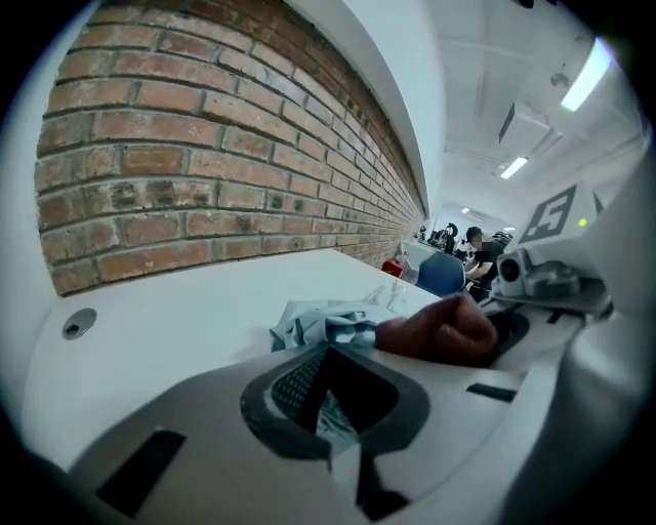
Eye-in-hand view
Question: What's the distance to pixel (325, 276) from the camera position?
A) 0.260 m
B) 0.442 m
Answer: B

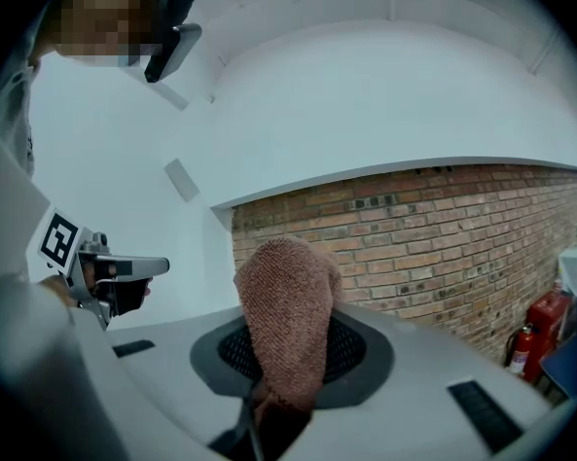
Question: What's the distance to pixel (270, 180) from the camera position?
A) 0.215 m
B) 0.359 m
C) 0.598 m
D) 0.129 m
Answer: C

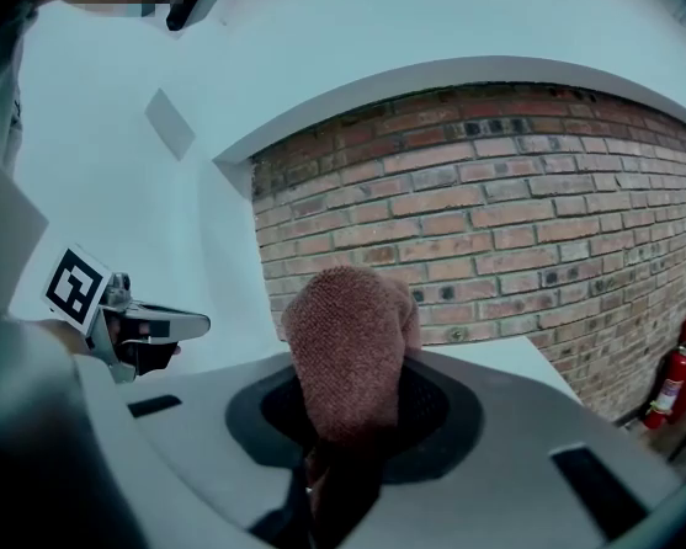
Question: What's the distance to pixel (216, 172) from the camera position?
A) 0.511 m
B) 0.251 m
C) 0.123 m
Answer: A

